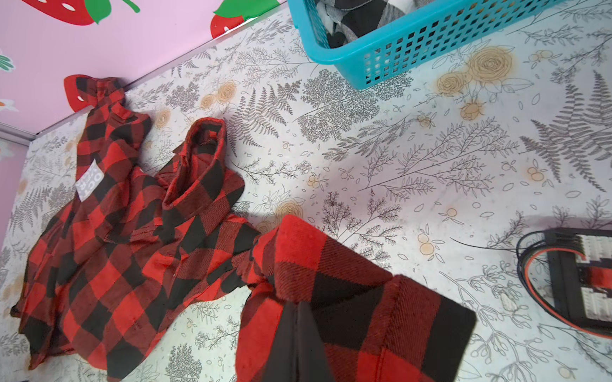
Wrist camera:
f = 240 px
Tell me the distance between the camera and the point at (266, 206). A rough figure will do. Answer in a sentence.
The z-distance from the camera to the point at (266, 206) is 32 cm.

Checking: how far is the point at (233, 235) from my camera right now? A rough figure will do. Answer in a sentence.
The point at (233, 235) lies at roughly 31 cm from the camera.

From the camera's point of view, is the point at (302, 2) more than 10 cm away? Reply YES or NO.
YES.

